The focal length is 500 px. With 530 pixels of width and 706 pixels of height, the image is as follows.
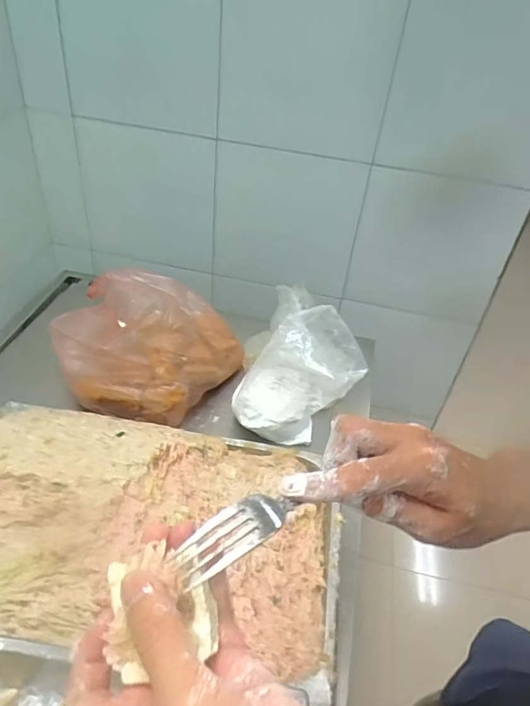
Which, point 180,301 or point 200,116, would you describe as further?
point 200,116

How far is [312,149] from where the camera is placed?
1.372 m

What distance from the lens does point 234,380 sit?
37.13 inches

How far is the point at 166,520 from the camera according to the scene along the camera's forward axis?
0.615 m

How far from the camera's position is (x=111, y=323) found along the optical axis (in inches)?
34.51

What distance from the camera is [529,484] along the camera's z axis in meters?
0.344

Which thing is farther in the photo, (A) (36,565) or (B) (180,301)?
(B) (180,301)

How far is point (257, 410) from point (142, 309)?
25.3 cm

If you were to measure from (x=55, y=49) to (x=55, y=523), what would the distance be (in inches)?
51.84

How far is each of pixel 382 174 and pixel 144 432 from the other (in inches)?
40.06

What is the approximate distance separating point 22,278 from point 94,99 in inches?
27.13

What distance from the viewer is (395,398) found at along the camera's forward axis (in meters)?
1.959

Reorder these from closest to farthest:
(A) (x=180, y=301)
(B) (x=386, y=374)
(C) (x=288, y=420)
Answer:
(C) (x=288, y=420), (A) (x=180, y=301), (B) (x=386, y=374)

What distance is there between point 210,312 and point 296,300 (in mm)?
163

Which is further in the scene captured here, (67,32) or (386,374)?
(386,374)

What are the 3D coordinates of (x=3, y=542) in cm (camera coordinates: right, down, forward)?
(-29.9, 21.7, 56.8)

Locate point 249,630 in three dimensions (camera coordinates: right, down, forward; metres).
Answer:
(-0.018, 0.317, 0.569)

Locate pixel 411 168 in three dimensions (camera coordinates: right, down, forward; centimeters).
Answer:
(38.1, -48.2, 129.7)

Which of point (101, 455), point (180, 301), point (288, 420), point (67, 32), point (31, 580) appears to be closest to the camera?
point (31, 580)

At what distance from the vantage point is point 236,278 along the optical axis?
5.642ft

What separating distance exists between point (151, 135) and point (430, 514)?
144.6 centimetres

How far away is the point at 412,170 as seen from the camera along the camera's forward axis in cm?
130.1

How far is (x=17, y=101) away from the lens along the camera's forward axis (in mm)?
1462
